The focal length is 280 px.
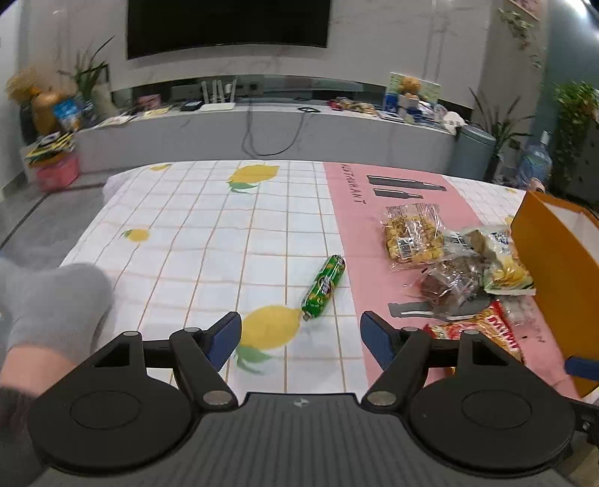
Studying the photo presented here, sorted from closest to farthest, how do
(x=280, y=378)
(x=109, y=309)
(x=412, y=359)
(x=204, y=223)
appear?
1. (x=412, y=359)
2. (x=280, y=378)
3. (x=109, y=309)
4. (x=204, y=223)

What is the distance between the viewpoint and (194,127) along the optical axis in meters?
1.36

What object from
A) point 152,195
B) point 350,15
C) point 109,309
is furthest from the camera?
point 350,15

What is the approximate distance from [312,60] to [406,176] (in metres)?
1.31

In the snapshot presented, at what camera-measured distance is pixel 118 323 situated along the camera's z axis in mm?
236

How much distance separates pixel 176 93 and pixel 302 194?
5.055 feet

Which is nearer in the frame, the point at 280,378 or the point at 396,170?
the point at 280,378

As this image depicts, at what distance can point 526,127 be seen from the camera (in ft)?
5.46

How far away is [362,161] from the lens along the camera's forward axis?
1595 millimetres

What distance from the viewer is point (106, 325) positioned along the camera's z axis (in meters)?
0.23

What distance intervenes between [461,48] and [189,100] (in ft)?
6.08

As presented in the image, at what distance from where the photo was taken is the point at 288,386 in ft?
0.70

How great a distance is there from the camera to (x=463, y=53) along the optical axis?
1.34 metres

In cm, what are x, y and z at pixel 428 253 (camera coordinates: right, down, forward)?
(15.4, 0.3, 31.6)

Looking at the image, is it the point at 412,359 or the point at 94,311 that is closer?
the point at 412,359

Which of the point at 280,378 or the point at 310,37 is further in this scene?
the point at 310,37

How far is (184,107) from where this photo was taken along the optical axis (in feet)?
4.49

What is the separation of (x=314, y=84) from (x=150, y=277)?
1652mm

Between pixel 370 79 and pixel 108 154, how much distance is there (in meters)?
1.70

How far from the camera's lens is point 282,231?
0.37 m

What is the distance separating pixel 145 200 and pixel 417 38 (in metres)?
1.86

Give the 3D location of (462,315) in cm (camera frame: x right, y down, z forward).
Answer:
(18.6, 7.4, 27.9)

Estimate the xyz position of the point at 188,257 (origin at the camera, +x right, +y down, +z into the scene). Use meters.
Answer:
(-0.136, 0.007, 0.319)
